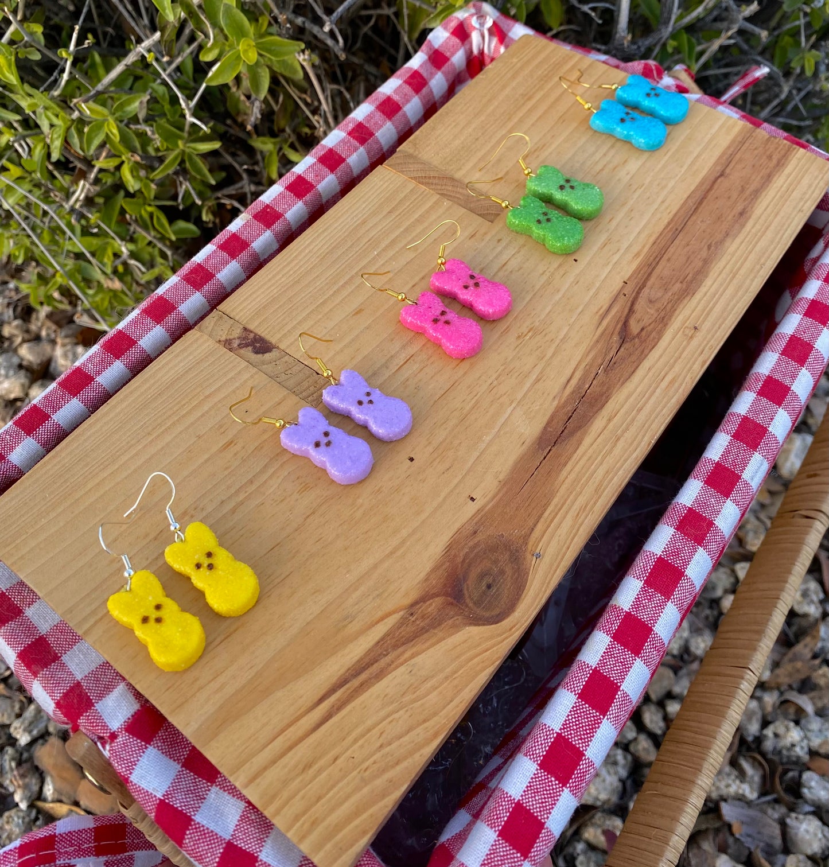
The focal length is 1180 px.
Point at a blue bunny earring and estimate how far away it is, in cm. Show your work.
Pixel: (647, 99)
Opposite edges: (578, 74), (687, 112)
Span in the image = √((687 − 578)² + (112 − 74)²) = 115 px
True span ≈ 3.7 cm
Distance = focal length × true span ÷ span in the image = 1180 × 3.7 ÷ 115 = 38.0 cm
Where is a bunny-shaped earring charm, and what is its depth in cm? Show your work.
Pixel: (155, 615)
Opposite edges: (98, 527), (188, 668)
Span in the image = √((188 − 98)² + (668 − 527)²) = 167 px
True span ≈ 4.1 cm
Distance = focal length × true span ÷ span in the image = 1180 × 4.1 ÷ 167 = 29.0 cm
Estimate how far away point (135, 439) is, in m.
0.318
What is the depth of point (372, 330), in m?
0.338
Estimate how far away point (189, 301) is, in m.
0.353
